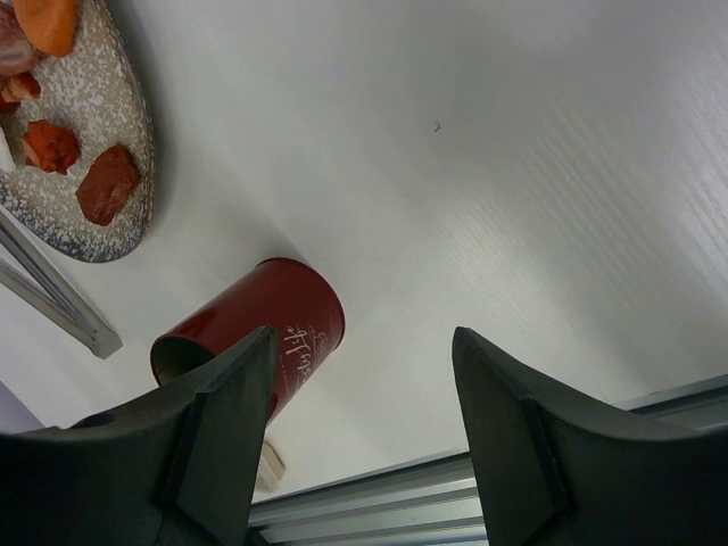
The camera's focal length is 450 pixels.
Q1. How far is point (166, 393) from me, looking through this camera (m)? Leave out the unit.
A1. 0.090

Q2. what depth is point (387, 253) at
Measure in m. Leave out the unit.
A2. 0.278

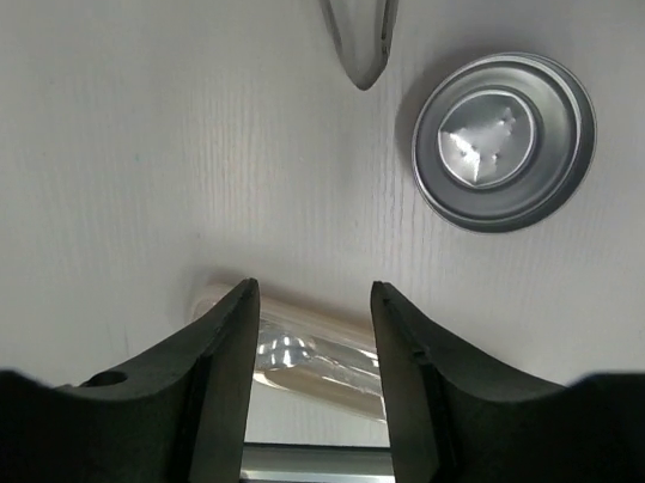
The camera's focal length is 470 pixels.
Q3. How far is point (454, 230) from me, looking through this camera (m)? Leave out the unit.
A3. 0.266

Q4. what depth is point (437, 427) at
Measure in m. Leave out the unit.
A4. 0.074

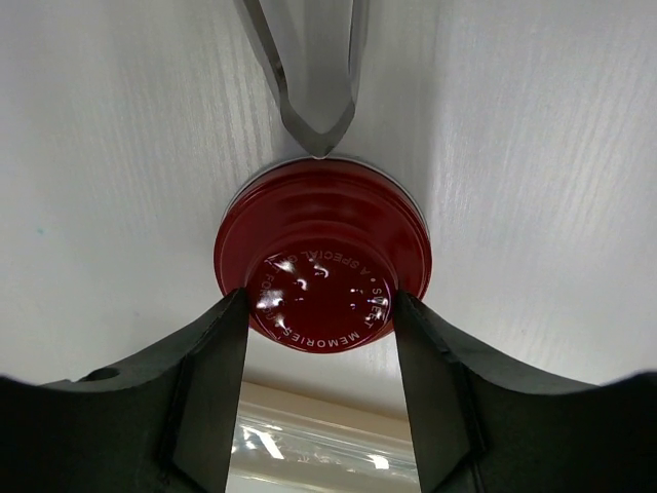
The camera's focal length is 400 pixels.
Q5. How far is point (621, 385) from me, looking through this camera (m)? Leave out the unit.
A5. 0.040

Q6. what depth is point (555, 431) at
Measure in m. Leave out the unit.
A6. 0.051

